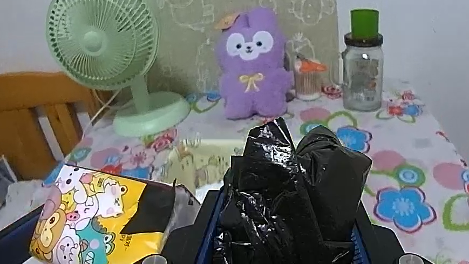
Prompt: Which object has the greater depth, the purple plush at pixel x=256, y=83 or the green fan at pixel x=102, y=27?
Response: purple plush

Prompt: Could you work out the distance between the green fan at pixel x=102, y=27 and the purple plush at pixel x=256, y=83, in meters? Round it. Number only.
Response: 0.29

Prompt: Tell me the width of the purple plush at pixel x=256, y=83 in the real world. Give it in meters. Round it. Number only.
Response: 0.12

